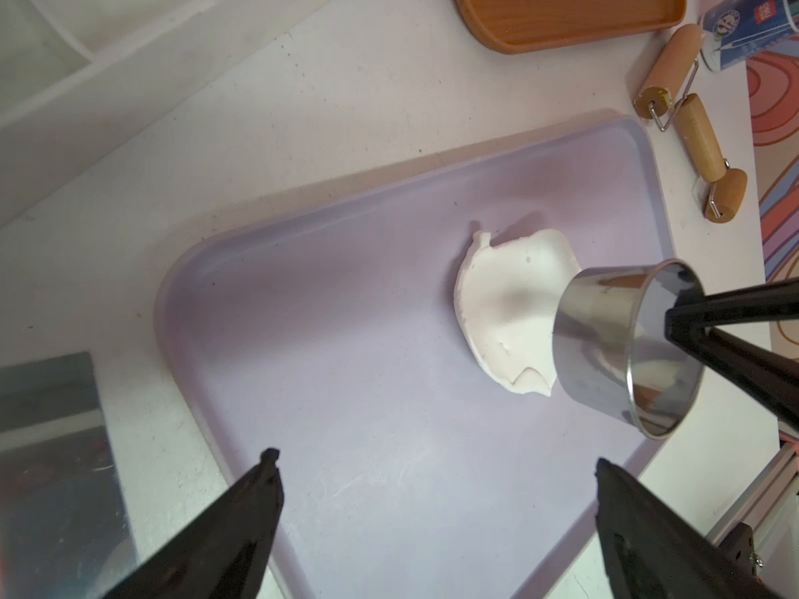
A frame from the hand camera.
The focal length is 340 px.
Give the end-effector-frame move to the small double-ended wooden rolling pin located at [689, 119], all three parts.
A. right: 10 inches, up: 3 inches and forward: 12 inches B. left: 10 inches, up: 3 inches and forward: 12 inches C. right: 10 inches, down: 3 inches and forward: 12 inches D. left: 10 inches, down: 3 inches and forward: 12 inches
A
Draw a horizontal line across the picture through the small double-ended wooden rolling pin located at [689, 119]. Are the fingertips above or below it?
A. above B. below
B
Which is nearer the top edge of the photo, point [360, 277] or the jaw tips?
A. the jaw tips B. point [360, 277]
B
